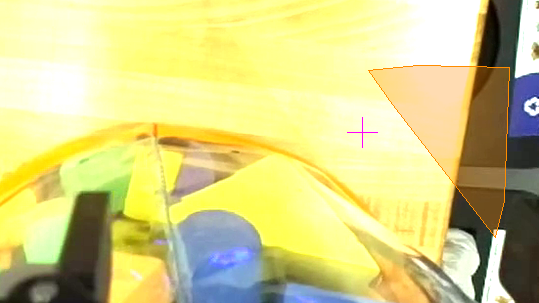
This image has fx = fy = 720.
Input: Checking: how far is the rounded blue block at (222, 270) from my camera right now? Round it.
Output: 30 cm
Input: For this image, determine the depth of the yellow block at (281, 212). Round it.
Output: 33 cm
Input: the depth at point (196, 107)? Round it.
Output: 39 cm
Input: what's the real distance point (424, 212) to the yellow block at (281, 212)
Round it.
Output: 12 cm
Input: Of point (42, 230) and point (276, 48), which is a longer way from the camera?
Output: Point (276, 48)
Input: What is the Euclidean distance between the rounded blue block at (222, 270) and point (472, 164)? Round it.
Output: 73 cm
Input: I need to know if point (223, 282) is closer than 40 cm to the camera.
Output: Yes
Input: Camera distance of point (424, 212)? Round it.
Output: 42 cm
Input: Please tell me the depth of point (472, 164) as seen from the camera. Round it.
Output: 98 cm
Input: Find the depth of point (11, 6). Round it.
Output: 36 cm
